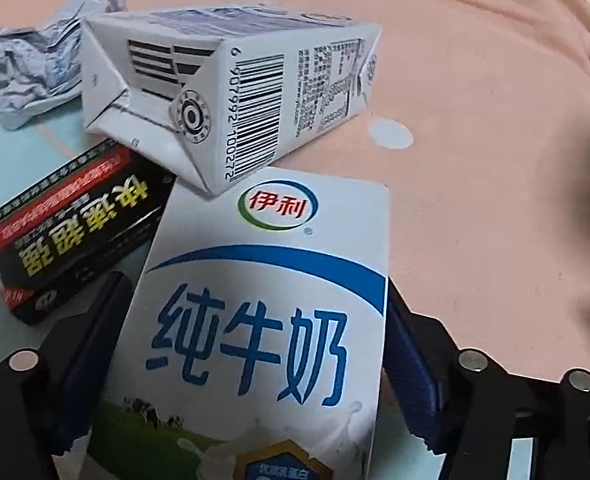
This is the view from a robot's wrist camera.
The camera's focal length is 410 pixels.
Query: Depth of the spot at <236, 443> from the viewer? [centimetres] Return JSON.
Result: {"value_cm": 7.9}
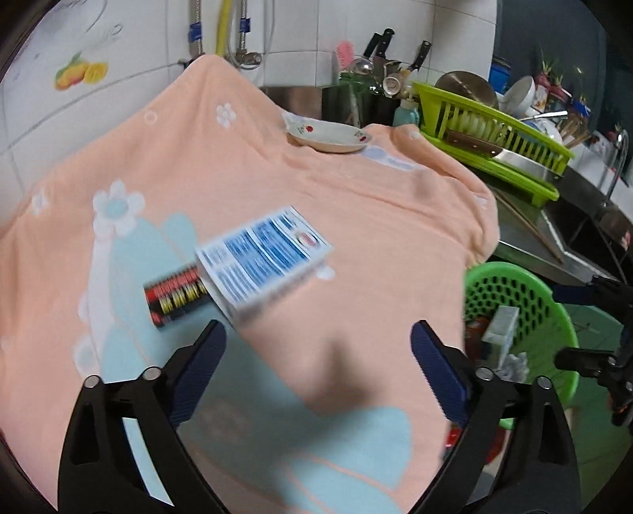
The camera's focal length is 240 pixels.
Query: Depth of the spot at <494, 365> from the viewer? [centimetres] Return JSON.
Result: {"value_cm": 28.2}
